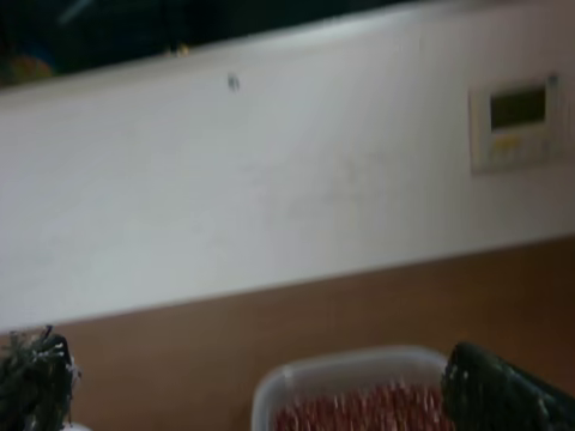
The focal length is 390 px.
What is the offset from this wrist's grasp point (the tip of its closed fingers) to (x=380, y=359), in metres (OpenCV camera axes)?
(0.085, 0.089, 0.242)

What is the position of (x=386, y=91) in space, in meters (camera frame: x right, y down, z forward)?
(0.146, -0.185, 0.588)

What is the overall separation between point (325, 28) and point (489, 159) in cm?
32.1

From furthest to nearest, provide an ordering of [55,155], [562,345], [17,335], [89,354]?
1. [17,335]
2. [55,155]
3. [89,354]
4. [562,345]

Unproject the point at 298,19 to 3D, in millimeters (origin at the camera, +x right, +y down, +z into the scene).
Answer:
(17, -300, 596)

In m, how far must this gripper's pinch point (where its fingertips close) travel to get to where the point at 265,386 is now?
0.248

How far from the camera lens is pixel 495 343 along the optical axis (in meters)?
0.441

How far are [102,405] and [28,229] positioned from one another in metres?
0.338

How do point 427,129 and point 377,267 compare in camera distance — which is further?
point 377,267

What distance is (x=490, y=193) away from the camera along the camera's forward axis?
639 mm

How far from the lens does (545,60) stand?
59.0 cm

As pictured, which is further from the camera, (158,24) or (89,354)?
(158,24)

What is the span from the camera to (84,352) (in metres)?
0.546

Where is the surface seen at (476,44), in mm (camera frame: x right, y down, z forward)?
(273, -248, 578)

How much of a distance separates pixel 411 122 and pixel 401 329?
1.010ft

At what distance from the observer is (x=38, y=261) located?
622 millimetres

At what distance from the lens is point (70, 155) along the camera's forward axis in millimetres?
582

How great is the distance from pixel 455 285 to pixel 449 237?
4.40 inches

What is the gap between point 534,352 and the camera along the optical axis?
1.367 feet

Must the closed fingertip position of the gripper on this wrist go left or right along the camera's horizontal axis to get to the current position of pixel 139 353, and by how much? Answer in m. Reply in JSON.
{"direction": "left", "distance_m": 0.198}

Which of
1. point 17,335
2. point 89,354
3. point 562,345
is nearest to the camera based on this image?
point 562,345

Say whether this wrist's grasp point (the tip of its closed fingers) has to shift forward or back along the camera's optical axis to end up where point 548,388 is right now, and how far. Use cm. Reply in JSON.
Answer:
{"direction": "back", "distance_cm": 2.3}

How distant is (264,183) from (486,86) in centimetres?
36.3

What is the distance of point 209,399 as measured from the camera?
0.419 meters

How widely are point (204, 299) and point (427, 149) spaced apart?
43.2 cm

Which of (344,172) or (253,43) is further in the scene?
(344,172)

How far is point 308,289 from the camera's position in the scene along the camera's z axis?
0.629 m
